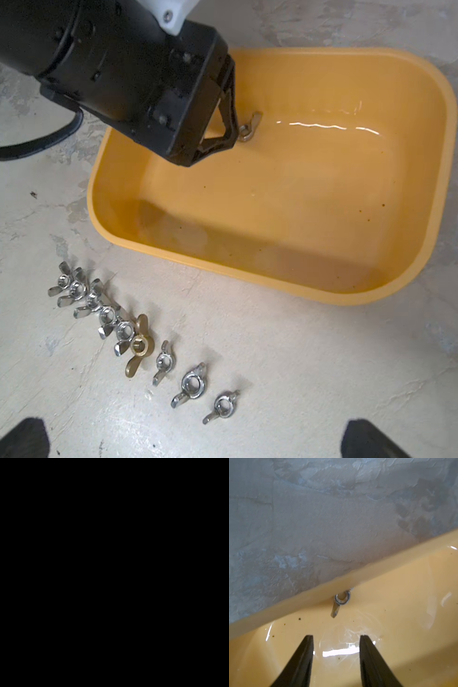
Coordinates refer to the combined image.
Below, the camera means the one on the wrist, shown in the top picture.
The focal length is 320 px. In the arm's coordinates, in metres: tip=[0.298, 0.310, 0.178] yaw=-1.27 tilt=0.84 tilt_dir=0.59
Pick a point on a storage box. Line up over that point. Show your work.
Storage box: at (430, 235)
Spot straight below the gripper: (258, 402)
Offset right in the picture ~ 0.109 m
Offset up in the picture ~ 0.088 m
Picture right, in the arm's axes = (cos(yaw), sin(yaw)) = (cos(-1.27), sin(-1.27)) = (0.296, -0.955)
Picture up, in the arm's axes = (-sin(yaw), cos(yaw)) = (0.955, 0.296)
Move = offset right * picture right + offset up * picture up = 0.109 * (0.296, -0.955) + 0.088 * (0.955, 0.296) = (0.116, -0.078) m
New position = tip + move = (0.298, 0.310) + (0.116, -0.078) = (0.414, 0.232) m
Length of the move = sqrt(0.116**2 + (-0.078)**2) = 0.140 m
Lined up before the move (within 0.02 m)? 0.140 >= 0.02, so no
